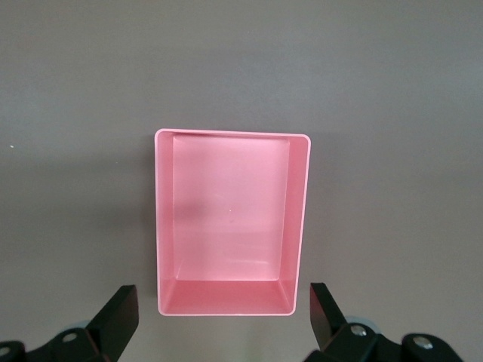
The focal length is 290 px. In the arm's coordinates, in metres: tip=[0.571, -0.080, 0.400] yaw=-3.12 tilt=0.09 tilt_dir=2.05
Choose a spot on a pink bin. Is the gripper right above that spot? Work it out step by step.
Pink bin: pixel (230, 219)
Going straight down, the gripper lands at: (226, 172)
Error right in the picture ≈ 0.005 m
Error up in the picture ≈ -0.093 m
Picture right, in the arm's axes = (cos(yaw), sin(yaw)) = (cos(-3.12), sin(-3.12)) = (-1.000, -0.022)
Picture up, in the arm's axes = (-sin(yaw), cos(yaw)) = (0.022, -1.000)
Move = error right × picture right + error up × picture up = 0.005 × (-1.000, -0.022) + (-0.093) × (0.022, -1.000) = (-0.007, 0.093) m
Target = tip + move = (0.571, -0.080) + (-0.007, 0.093) = (0.564, 0.013) m
Distance to move = √((-0.007)² + 0.093²) = 0.093 m
Lined up (within 0.02 m)? 0.093 ≥ 0.02, so no
